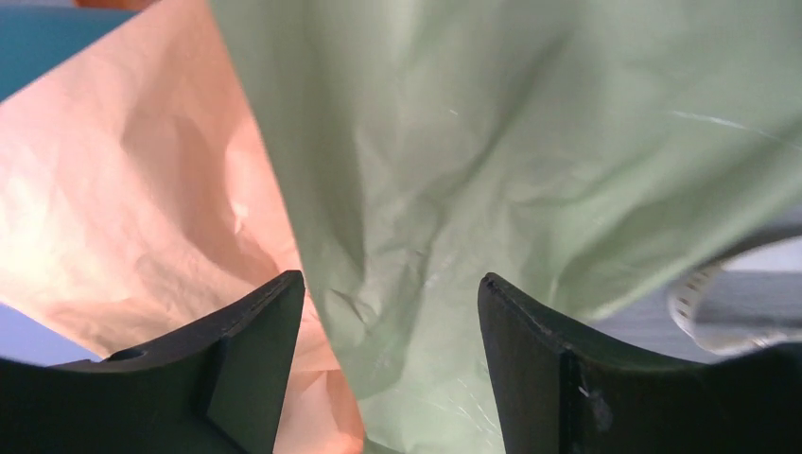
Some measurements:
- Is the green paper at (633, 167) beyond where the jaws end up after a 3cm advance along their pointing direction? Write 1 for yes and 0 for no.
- 1
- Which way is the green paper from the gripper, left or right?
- Right, as far as I can tell.
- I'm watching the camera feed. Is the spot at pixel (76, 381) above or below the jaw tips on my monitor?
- The spot at pixel (76, 381) appears below the jaw tips in the image.
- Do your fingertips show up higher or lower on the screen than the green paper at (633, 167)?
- The fingertips are lower in the photo.
